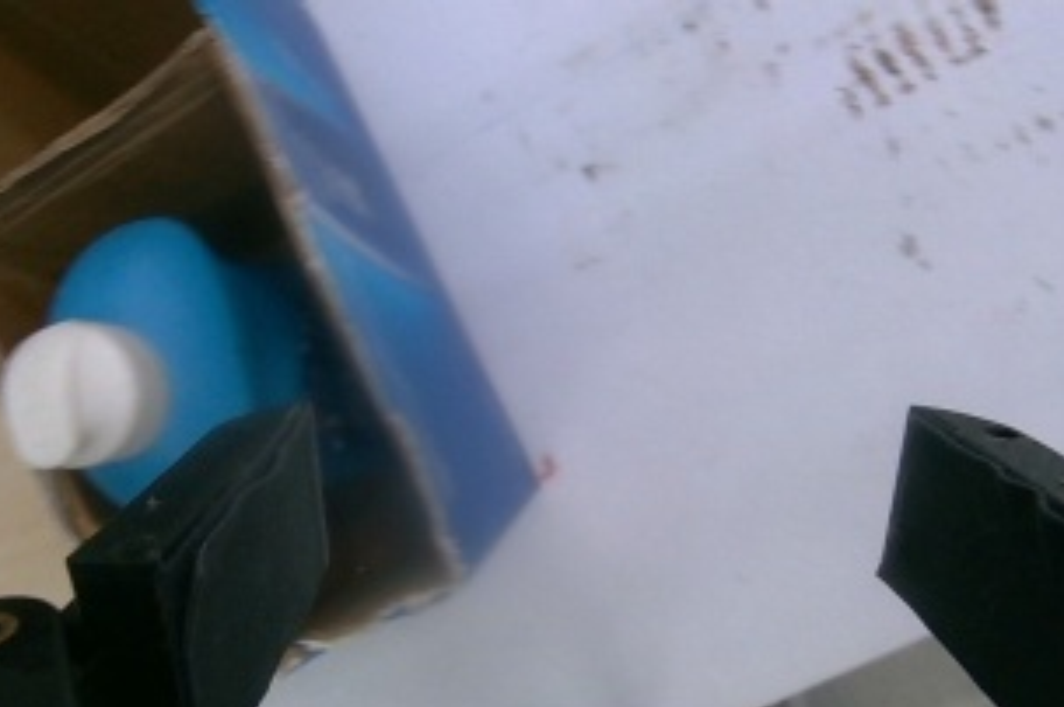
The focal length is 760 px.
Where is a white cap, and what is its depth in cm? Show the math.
Pixel: (85, 393)
Opposite edges: (84, 323), (84, 463)
Span in the image = 463 - 323 = 140 px
True span: about 3.1 cm
Depth = focal length * true span / span in the image = 760 * 3.1 / 140 = 16.8 cm
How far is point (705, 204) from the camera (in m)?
0.339
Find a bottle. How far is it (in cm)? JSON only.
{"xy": [162, 355], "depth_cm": 18.6}
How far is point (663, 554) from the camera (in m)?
0.352
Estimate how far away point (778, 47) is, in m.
0.331
